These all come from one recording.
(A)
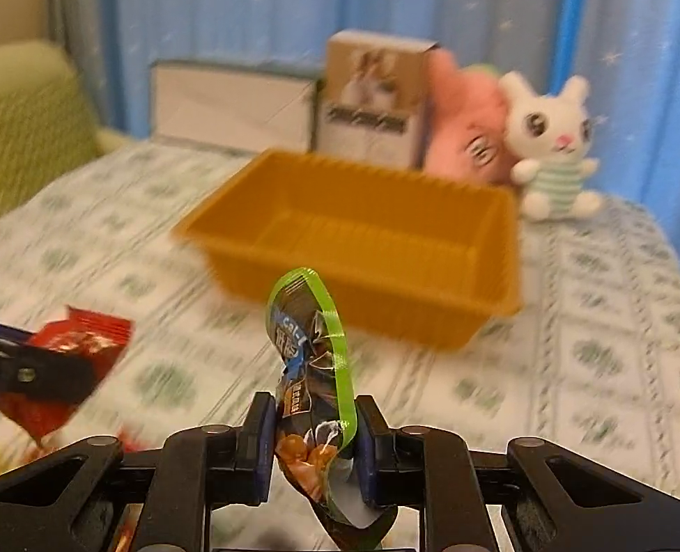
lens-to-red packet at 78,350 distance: 18 centimetres
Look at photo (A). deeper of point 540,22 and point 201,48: point 201,48
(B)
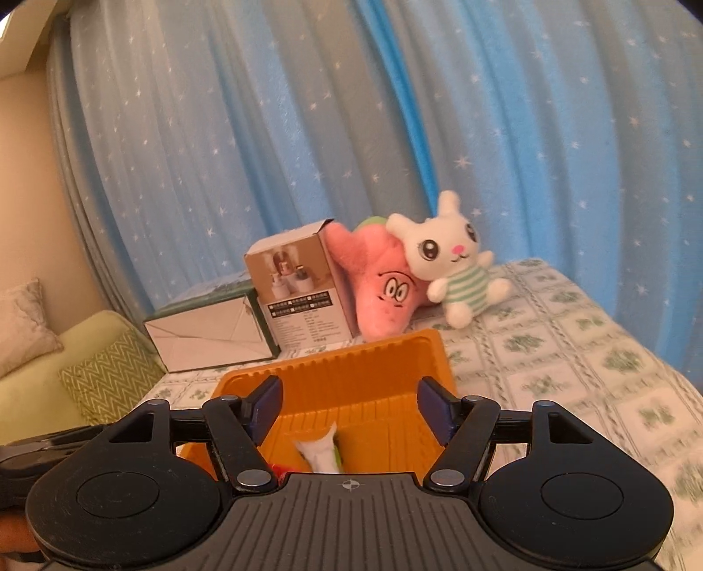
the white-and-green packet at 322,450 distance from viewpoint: 28 centimetres
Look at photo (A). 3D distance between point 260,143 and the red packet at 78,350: 57 centimetres
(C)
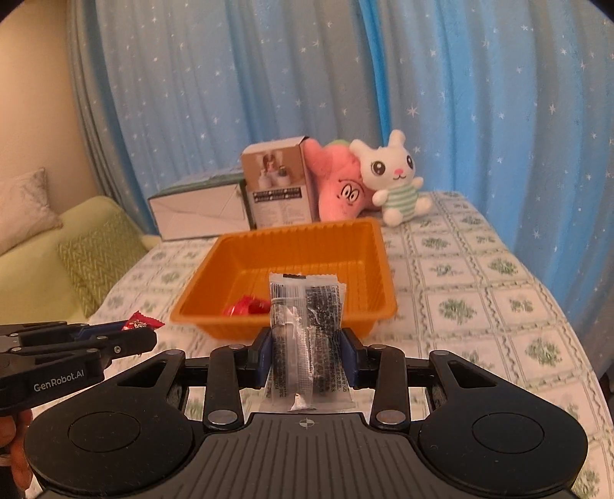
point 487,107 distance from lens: 55 centimetres
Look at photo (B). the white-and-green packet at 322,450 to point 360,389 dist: 9 centimetres
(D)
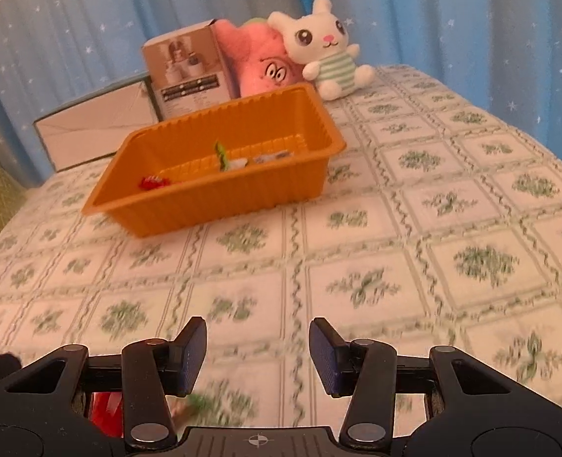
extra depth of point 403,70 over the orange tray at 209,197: 35 centimetres
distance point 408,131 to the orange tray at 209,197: 27 centimetres
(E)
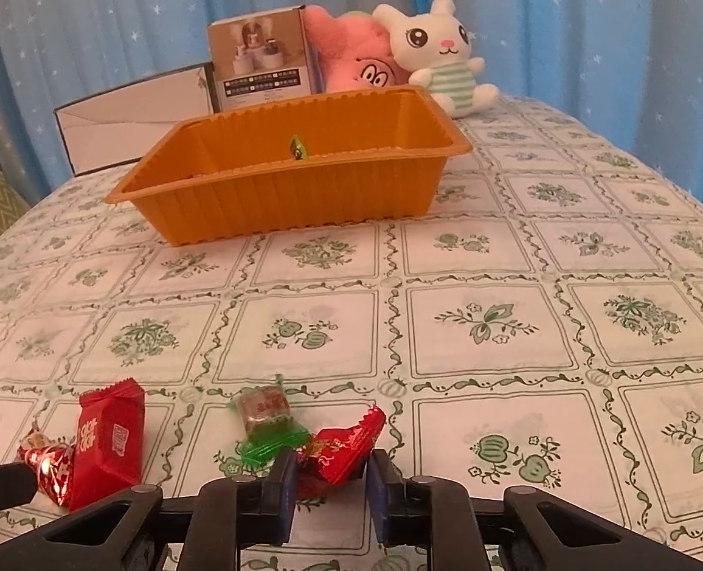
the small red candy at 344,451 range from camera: 13 centimetres
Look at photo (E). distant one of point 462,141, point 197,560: point 462,141
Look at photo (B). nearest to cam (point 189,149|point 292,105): point 292,105
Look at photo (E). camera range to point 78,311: 30 centimetres
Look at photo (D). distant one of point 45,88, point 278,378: point 45,88
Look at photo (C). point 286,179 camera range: 58 centimetres
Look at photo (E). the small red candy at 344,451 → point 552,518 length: 7 centimetres
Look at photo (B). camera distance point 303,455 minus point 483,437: 22 centimetres
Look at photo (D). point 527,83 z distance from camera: 69 centimetres
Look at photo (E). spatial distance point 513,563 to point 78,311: 33 centimetres
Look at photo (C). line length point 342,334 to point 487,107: 77 centimetres
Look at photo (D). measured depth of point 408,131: 45 centimetres
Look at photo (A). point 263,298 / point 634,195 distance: 66 centimetres
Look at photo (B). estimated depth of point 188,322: 55 centimetres
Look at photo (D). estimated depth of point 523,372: 17 centimetres
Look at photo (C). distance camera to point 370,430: 5 centimetres
